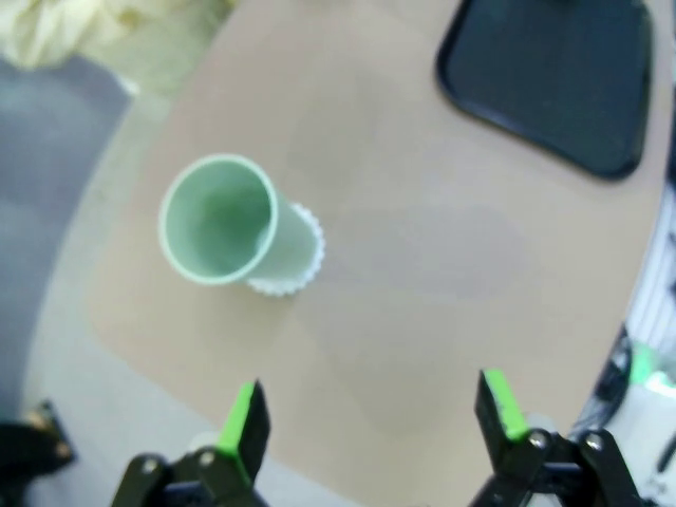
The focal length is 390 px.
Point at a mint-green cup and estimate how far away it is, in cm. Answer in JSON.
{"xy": [230, 229], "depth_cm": 32.9}
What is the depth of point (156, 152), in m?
0.444
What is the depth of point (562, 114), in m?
0.358
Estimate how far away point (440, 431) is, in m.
0.358
